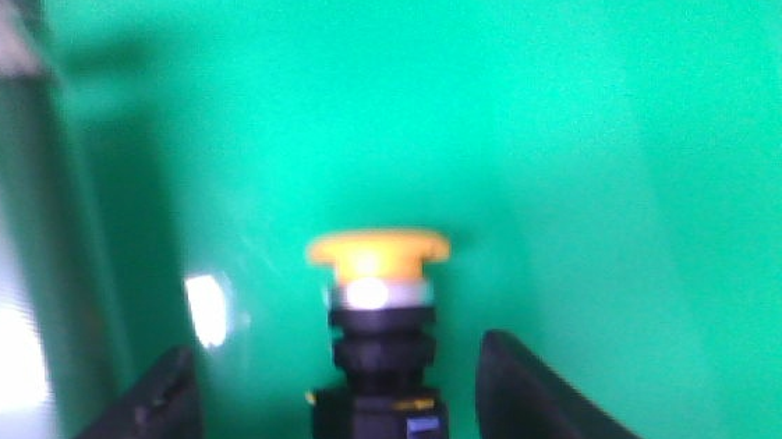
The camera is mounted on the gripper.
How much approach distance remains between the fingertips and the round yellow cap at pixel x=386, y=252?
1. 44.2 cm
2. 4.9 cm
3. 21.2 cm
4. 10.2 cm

2.

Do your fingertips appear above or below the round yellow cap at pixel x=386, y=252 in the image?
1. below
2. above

1.

